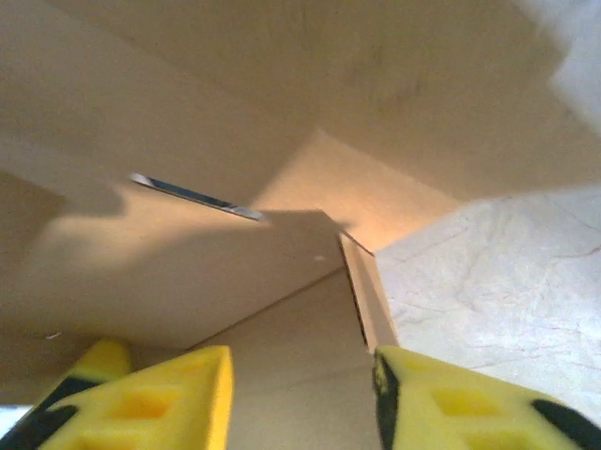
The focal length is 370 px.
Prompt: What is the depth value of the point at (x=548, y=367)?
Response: 249 mm.

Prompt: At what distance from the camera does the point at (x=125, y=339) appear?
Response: 245 mm.

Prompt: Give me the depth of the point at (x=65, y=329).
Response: 232 mm.

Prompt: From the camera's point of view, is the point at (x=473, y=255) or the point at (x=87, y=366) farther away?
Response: The point at (x=473, y=255).

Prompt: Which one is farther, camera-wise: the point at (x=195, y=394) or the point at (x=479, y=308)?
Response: The point at (x=479, y=308).

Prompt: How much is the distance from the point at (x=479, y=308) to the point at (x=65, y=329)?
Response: 284 mm.

